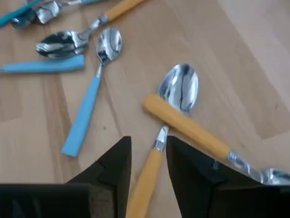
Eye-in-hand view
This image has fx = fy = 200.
### Forward gap along the approach axis between gripper tips and the orange-handled spoon located at [177, 91]?
~100 millimeters.

### What planar nudge makes the fingers point straight at the orange-handled spoon located at [177, 91]?
38 millimeters to the right / 3 millimeters up.

